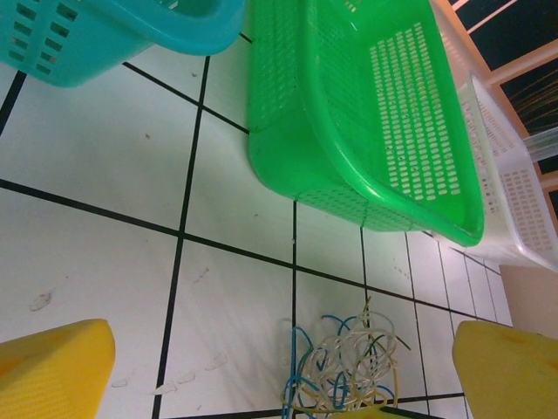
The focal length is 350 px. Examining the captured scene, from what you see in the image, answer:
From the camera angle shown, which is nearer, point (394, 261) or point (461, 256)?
point (394, 261)

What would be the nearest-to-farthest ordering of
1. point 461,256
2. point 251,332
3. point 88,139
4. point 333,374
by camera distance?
point 88,139 → point 251,332 → point 333,374 → point 461,256

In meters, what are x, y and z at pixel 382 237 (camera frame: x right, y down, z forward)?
(0.117, 0.029, 0.384)

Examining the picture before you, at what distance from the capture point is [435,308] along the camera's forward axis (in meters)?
0.431

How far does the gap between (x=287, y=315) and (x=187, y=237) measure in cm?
9.5

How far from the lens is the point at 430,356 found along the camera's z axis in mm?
387

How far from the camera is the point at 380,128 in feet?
1.398

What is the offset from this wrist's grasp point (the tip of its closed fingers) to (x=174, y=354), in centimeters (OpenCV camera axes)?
(-5.7, 4.4, 9.3)

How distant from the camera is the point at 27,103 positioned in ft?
0.560

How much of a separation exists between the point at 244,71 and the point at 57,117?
16.4 centimetres

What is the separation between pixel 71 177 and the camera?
0.175 meters

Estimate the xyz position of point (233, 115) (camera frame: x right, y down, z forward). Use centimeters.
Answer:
(-3.5, -7.6, 27.2)

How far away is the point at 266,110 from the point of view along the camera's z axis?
249 millimetres

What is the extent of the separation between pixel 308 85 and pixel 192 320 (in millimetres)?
147

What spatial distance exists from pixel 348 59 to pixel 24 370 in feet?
1.512

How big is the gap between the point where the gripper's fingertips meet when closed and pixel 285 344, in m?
0.162

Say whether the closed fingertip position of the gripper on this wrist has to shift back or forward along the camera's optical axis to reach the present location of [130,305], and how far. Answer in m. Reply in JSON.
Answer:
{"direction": "forward", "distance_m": 0.085}

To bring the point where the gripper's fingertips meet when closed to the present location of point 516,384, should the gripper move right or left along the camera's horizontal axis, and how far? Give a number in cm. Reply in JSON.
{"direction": "right", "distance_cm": 4.9}

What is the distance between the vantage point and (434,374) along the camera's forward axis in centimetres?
38.1

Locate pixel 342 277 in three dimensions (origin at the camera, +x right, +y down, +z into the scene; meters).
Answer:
(0.059, 0.060, 0.313)

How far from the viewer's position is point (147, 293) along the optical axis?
0.612 ft

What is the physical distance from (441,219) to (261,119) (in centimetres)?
15.2

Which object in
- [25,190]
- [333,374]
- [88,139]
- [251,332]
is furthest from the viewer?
[333,374]

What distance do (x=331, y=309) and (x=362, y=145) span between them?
0.201 metres

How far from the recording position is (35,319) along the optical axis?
14.9 cm
